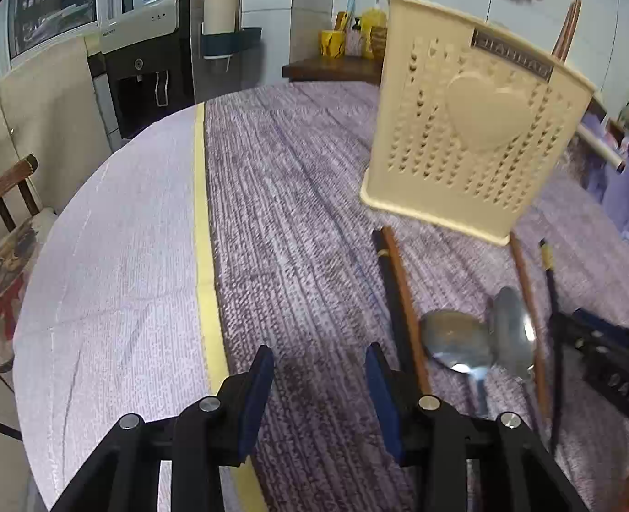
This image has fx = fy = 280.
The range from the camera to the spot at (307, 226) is 189 mm.
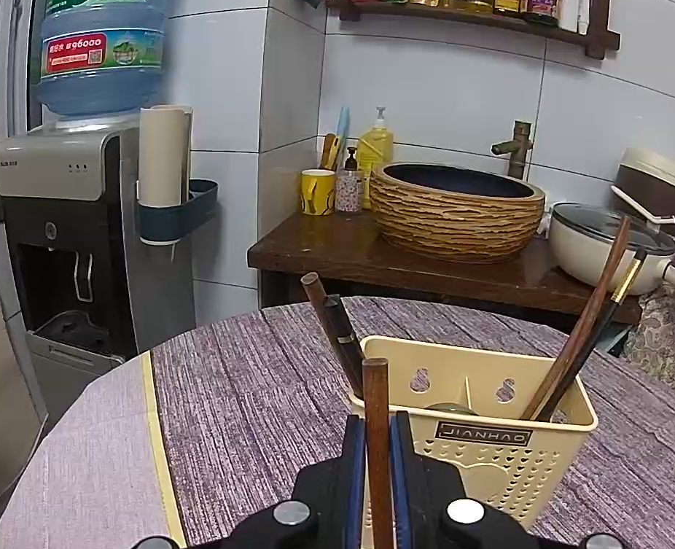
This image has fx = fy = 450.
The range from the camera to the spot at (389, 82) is 1117 mm.
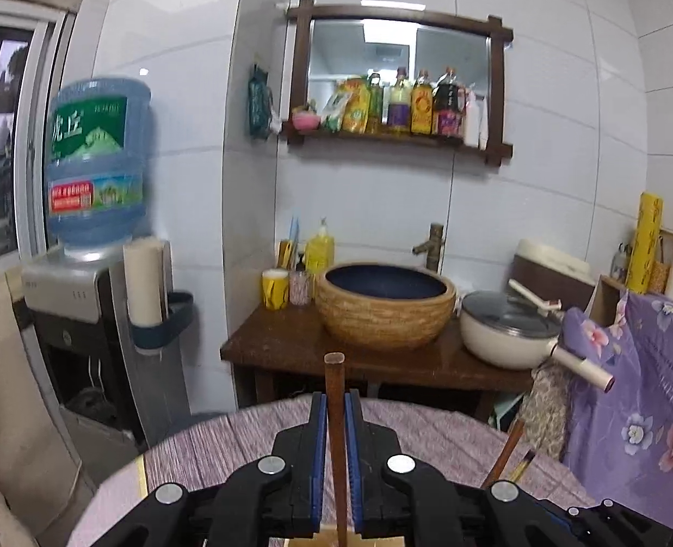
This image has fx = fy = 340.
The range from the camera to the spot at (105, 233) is 608 mm.
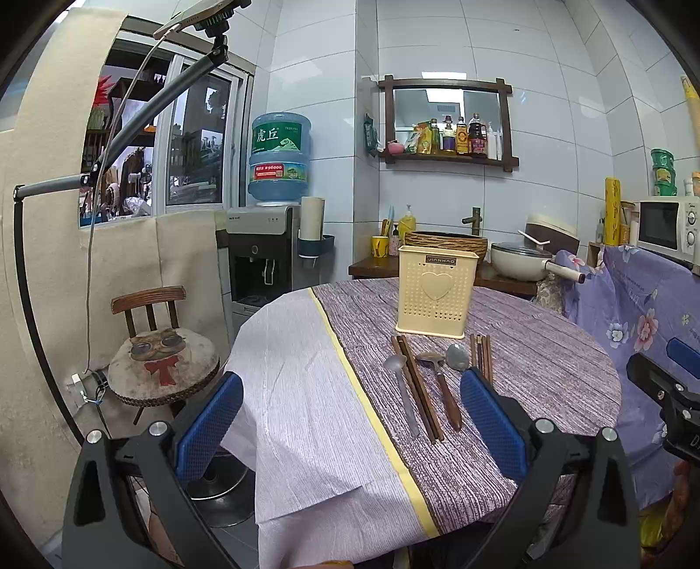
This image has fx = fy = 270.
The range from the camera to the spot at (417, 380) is 334 mm.
